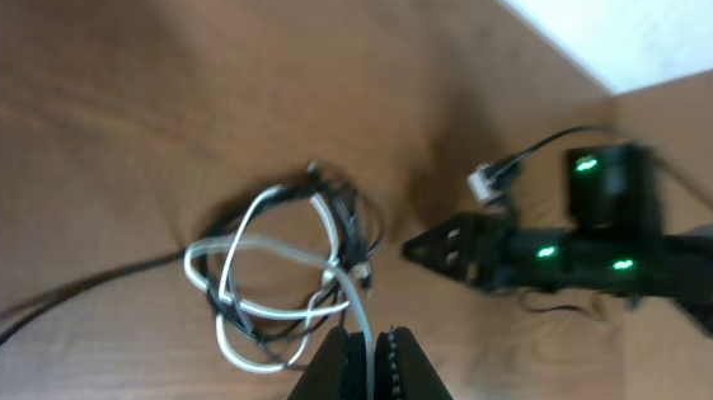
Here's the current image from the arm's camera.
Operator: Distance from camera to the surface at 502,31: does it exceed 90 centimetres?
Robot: No.
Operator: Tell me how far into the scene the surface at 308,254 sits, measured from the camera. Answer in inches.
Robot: 14.9 inches.
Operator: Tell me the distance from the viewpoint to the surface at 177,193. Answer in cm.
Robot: 31.1 centimetres.
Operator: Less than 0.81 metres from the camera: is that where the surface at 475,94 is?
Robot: Yes.
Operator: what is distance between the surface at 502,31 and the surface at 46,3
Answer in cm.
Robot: 58.4 centimetres.
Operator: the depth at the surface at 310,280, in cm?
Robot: 37.8 centimetres.
